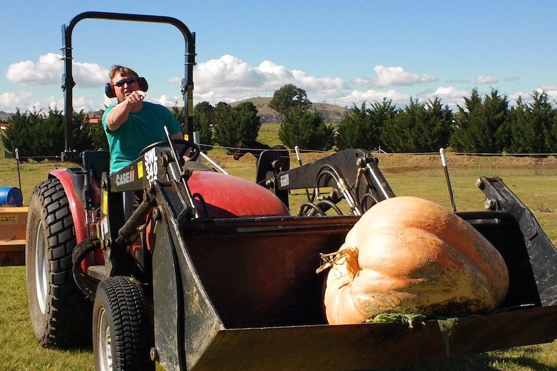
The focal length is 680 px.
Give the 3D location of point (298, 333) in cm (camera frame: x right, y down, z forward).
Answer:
(8, 55, 255)

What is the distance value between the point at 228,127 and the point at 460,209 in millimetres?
32363

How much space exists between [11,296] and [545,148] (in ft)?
113

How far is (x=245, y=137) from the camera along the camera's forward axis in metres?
44.9

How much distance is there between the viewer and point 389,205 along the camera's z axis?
3.12 meters

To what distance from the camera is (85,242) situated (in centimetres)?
422

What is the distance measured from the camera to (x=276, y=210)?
157 inches

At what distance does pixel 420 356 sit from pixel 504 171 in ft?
88.2

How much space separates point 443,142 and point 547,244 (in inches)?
1519

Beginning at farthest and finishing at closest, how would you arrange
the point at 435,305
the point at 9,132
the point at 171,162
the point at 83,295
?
the point at 9,132, the point at 83,295, the point at 171,162, the point at 435,305

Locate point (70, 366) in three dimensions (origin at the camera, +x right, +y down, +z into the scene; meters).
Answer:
(-1.38, 1.20, 4.54)

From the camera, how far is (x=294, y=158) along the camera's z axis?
33219 mm

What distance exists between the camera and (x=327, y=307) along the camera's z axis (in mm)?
3145

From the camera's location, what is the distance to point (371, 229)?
3.02 metres

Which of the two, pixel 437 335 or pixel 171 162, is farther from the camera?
pixel 171 162

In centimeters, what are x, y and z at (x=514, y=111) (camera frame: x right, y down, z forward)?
(1348, -424, 3906)

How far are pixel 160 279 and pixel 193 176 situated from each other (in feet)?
3.99

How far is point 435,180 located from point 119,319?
22.4m

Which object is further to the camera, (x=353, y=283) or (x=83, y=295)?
(x=83, y=295)

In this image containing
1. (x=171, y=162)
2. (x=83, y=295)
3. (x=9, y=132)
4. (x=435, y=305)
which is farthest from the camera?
(x=9, y=132)

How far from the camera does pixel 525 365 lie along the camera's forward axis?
15.0 feet

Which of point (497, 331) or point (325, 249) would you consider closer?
point (497, 331)

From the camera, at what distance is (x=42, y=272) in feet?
17.8
